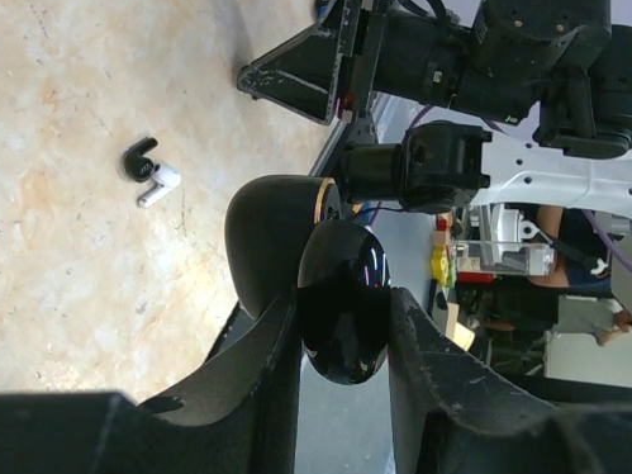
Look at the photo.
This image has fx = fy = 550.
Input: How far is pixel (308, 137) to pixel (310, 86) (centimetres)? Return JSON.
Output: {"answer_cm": 14.5}
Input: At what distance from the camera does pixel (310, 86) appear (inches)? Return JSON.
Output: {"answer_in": 15.4}
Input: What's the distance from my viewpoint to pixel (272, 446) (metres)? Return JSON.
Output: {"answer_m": 0.084}
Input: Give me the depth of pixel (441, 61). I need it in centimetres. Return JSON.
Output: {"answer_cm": 35.4}
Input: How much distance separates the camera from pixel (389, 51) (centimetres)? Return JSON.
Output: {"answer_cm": 35.8}
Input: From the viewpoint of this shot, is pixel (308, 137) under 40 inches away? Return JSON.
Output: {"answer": true}
